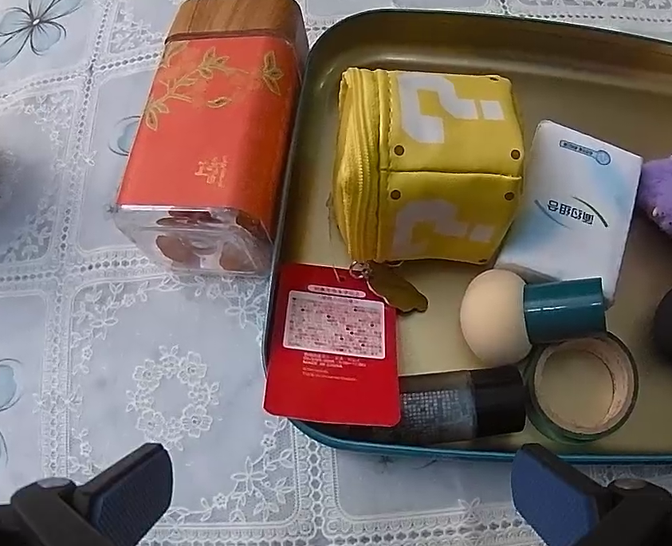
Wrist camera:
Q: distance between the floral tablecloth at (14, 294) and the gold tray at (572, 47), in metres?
around 0.321 m
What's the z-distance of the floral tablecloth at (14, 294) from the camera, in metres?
around 0.287 m
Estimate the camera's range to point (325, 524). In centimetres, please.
around 23.2 cm
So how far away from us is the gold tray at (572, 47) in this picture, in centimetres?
around 27.8 cm
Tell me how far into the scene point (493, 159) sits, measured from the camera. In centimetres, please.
around 20.6 cm
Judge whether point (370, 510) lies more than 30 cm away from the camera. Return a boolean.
false
